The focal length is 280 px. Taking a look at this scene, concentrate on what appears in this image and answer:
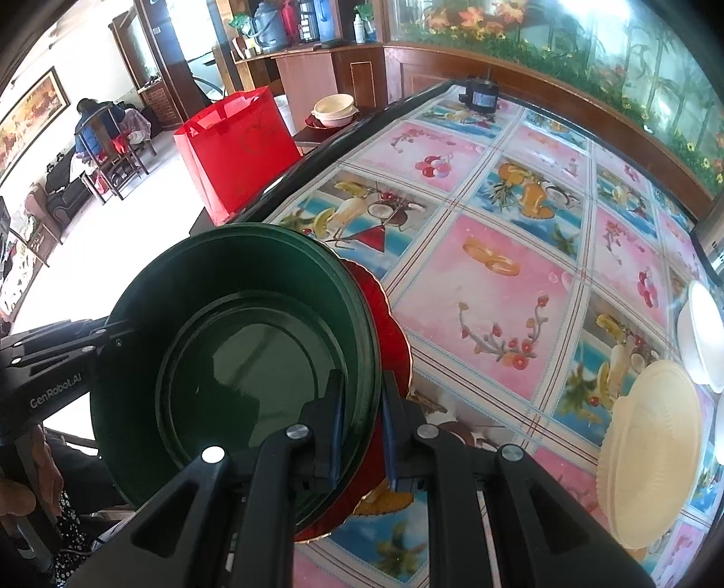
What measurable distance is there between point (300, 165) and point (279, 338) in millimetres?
229

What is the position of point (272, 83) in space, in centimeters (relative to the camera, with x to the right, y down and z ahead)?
(-60.9, -155.6, 141.2)

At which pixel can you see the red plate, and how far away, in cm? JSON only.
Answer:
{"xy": [388, 325], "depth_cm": 14.1}

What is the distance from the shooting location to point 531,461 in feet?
0.191

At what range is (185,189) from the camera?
163.4 centimetres

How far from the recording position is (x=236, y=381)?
16.5cm

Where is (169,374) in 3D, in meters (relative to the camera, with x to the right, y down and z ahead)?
(-0.136, 0.049, 0.162)

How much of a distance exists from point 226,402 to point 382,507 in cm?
12.0

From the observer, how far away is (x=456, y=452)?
0.215ft

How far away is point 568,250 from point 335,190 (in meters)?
0.245

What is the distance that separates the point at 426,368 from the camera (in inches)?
7.08

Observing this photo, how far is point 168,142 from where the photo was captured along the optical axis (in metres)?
2.346

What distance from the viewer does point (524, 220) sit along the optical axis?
0.232 metres

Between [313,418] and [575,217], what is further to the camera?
[575,217]

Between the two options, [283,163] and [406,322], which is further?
[283,163]

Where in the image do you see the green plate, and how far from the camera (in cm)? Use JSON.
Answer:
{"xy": [254, 343], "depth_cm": 17.2}

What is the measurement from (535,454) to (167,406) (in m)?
0.256

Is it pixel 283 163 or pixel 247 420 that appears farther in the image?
pixel 283 163

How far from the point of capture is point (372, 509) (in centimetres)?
13.9

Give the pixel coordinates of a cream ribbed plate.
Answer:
[651, 443]
